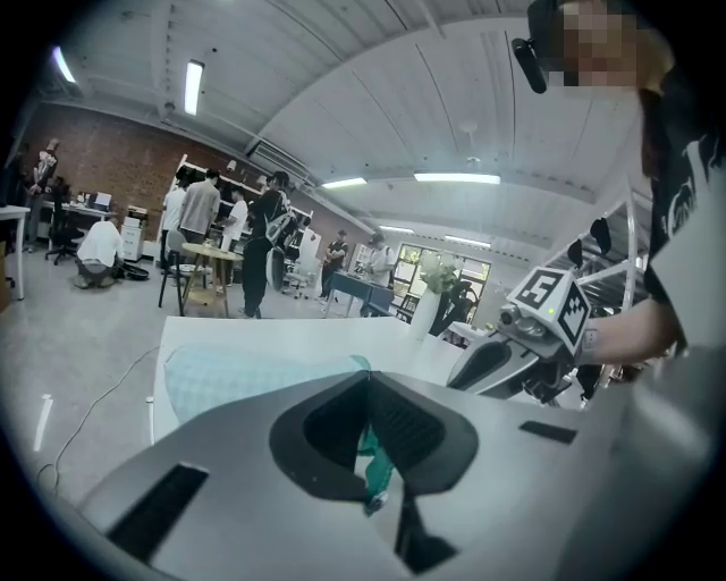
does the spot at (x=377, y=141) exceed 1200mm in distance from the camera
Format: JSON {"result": true}
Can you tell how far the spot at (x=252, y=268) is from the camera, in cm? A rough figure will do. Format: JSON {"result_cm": 156}
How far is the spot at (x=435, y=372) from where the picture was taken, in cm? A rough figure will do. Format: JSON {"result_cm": 37}
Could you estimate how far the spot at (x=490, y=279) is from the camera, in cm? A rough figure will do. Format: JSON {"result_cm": 458}
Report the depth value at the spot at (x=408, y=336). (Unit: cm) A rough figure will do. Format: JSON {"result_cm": 59}
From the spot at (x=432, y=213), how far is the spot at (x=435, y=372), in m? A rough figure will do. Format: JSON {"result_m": 4.53}
